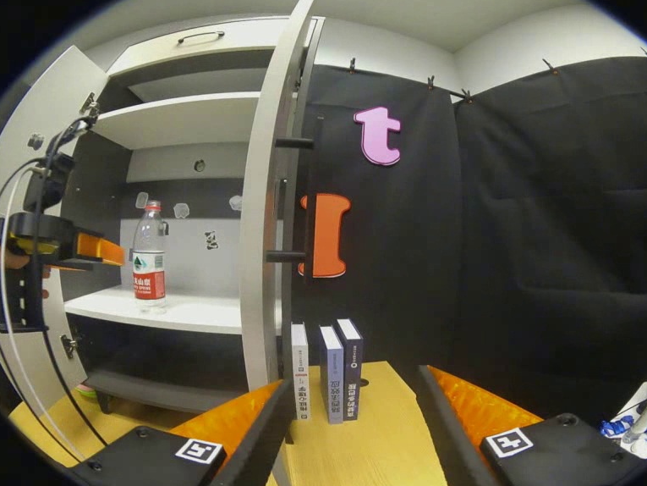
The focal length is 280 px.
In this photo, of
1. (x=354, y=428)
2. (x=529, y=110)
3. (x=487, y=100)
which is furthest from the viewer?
(x=487, y=100)

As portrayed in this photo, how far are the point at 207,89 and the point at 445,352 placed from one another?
1.291 meters

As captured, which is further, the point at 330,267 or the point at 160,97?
the point at 330,267

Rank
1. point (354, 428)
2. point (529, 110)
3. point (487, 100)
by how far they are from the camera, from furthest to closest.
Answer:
1. point (487, 100)
2. point (529, 110)
3. point (354, 428)

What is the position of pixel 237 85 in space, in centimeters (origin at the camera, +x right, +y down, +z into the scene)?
(-23.2, -46.4, 56.7)

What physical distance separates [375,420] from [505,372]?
50.5cm

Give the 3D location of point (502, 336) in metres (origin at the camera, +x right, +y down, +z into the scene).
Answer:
(0.600, 0.349, 0.712)

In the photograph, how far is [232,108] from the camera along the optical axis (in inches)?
18.04

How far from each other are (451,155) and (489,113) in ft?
0.920

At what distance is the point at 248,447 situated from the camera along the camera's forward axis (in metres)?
0.068

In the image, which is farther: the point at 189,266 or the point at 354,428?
the point at 189,266

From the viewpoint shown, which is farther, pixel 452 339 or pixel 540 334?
pixel 452 339

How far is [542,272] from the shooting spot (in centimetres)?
62.0

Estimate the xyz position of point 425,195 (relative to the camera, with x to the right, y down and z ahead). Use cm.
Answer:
(37.2, -20.5, 93.0)

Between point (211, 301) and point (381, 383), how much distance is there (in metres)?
0.592

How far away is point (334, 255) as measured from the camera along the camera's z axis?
0.873 meters

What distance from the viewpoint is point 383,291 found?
2.948 feet

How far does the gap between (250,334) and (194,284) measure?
22.72 inches

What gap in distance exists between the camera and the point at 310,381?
0.746 meters

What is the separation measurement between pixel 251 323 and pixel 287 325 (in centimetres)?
24.9

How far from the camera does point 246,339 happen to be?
0.160 metres

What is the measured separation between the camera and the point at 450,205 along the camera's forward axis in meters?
0.934

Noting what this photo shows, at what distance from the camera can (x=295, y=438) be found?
0.471 meters
